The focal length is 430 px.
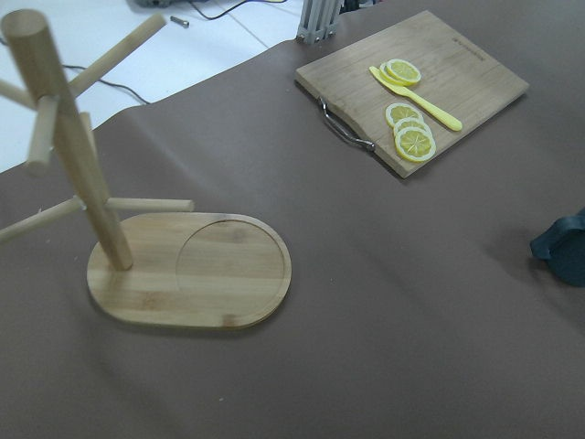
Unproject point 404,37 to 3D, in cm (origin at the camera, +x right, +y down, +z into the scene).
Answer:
(19.3, -32.1, 73.6)

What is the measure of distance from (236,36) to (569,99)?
0.632m

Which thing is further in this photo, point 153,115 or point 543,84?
point 543,84

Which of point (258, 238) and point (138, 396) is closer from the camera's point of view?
point (138, 396)

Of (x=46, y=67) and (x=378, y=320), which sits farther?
(x=378, y=320)

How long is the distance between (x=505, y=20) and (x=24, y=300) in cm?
94.0

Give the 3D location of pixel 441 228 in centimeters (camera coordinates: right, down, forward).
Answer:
(19.3, 0.8, 55.1)

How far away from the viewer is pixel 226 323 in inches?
17.31

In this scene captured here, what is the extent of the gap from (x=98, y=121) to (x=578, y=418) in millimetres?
774

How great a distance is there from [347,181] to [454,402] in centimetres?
29.0

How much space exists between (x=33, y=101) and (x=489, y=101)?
639 millimetres

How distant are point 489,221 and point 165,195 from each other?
1.384 ft

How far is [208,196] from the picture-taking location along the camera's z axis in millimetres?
530

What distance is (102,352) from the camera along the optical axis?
1.366ft

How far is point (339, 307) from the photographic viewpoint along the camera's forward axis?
18.67 inches

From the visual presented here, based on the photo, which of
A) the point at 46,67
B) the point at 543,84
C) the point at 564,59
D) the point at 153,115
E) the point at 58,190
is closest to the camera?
the point at 46,67

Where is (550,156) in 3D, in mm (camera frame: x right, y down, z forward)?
(396, -100, 651)

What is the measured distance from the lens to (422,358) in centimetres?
45.7

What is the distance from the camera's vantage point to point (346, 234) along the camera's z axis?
52.7 centimetres

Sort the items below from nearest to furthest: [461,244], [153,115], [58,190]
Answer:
1. [58,190]
2. [461,244]
3. [153,115]

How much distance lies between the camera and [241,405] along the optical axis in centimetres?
40.7

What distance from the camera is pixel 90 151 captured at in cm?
31.2

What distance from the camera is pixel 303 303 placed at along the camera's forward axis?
18.55 inches
